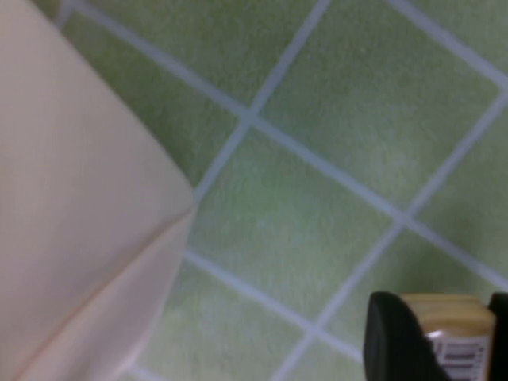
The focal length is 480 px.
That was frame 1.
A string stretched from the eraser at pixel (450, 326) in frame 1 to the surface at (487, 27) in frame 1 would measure 7.8 cm.
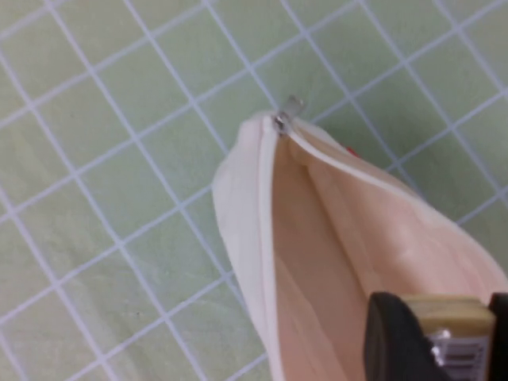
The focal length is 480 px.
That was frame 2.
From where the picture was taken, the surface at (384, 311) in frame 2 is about 10.4 cm away.
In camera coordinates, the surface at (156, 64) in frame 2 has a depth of 29.6 cm.
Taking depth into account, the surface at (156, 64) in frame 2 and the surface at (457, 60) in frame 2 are 18.7 cm apart.
